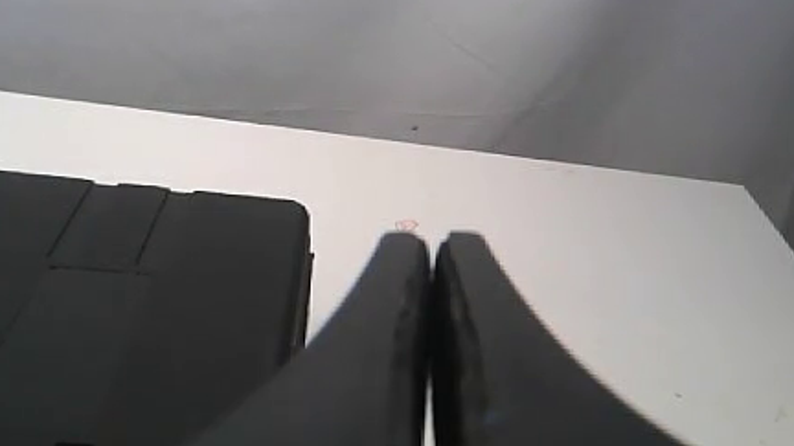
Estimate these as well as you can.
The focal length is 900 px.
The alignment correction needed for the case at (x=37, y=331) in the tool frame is 6.0 inches to the left and 5.6 inches down.
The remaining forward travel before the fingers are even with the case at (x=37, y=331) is 8.3 inches.
